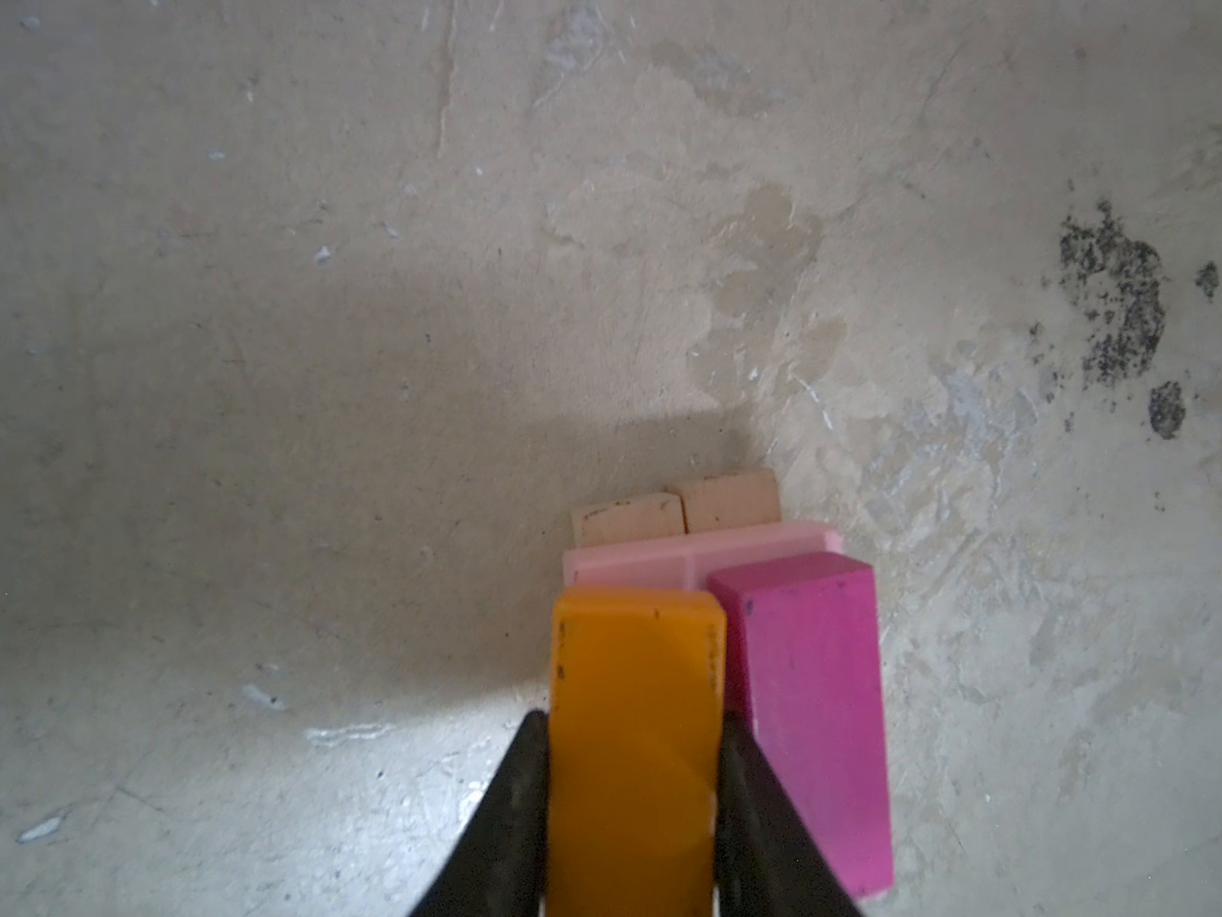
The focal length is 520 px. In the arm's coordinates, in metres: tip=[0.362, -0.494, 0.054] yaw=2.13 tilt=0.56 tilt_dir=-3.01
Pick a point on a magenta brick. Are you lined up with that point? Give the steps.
Magenta brick: at (814, 675)
Spot straight below the gripper: (627, 750)
Offset right in the image ≈ 0.034 m
Offset up in the image ≈ 0.012 m
Image right, in the arm's axes = (cos(yaw), sin(yaw)) = (cos(2.13), sin(2.13)) = (-0.531, 0.848)
Image up, in the arm's axes = (-sin(yaw), cos(yaw)) = (-0.848, -0.531)
Move = offset right · image right + offset up · image up = 0.034 · (-0.531, 0.848) + 0.012 · (-0.848, -0.531) = (-0.028, 0.022) m
Goal = tip + move = (0.362, -0.494) + (-0.028, 0.022) = (0.334, -0.472) m
Distance to move = √((-0.028)² + 0.022²) = 0.036 m
Lined up (within 0.02 m)? 0.036 ≥ 0.02, so no
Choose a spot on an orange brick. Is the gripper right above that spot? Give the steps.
Orange brick: at (635, 659)
Spot straight below the gripper: (627, 750)
Offset right in the image ≈ -0.001 m
Offset up in the image ≈ 0.019 m
Image right, in the arm's axes = (cos(yaw), sin(yaw)) = (cos(2.13), sin(2.13)) = (-0.531, 0.848)
Image up, in the arm's axes = (-sin(yaw), cos(yaw)) = (-0.848, -0.531)
Move = offset right · image right + offset up · image up = -0.001 · (-0.531, 0.848) + 0.019 · (-0.848, -0.531) = (-0.016, -0.011) m
Goal = tip + move = (0.362, -0.494) + (-0.016, -0.011) = (0.346, -0.505) m
Distance to move = √((-0.016)² + (-0.011)²) = 0.019 m
Lined up (within 0.02 m)? 0.019 < 0.02, so yes
